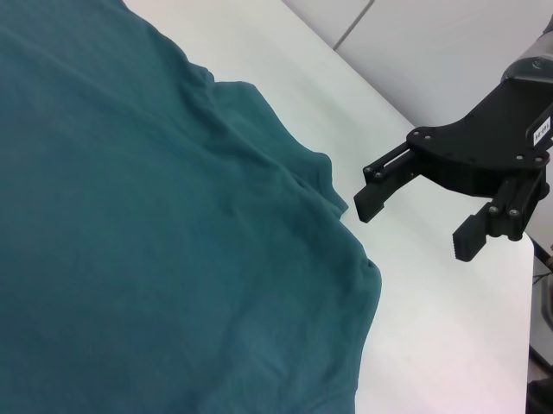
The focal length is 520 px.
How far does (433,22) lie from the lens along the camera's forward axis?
72.7 cm

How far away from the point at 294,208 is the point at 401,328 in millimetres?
134

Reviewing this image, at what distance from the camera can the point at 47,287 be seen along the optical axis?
0.282m

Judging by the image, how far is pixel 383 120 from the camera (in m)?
0.719

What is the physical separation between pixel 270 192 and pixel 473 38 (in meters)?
0.436

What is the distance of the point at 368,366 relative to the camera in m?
0.386

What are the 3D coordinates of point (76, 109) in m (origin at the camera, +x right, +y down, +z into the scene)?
(-0.140, -0.073, 0.381)

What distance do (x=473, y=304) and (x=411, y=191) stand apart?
0.494 feet

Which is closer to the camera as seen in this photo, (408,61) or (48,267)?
(48,267)

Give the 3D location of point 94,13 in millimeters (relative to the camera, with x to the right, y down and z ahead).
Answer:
(-157, -176, 473)

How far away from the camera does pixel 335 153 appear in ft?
1.884

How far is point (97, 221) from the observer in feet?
1.080

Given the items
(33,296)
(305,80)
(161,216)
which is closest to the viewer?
(33,296)

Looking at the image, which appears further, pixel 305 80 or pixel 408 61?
pixel 408 61

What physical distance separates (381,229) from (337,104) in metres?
0.208

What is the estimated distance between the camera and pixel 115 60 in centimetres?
44.6

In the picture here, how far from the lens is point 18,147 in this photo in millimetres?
329

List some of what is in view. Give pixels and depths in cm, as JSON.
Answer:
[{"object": "shirt", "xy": [155, 242], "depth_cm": 34.6}]
